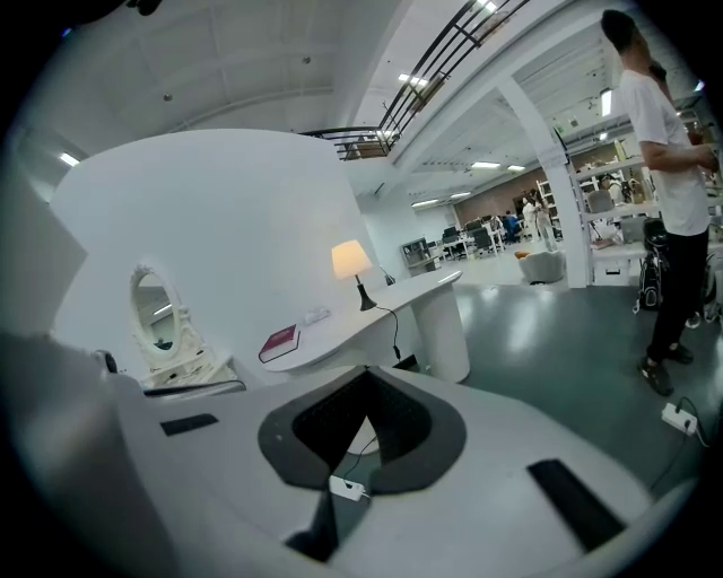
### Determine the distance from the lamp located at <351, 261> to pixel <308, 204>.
Around 25.0 inches, point to point.

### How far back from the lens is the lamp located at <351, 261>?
Its depth is about 32.1 inches.

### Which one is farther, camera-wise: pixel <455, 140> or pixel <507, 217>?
Pixel <507, 217> is farther.

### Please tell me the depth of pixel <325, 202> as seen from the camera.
Close to 45.2 inches.

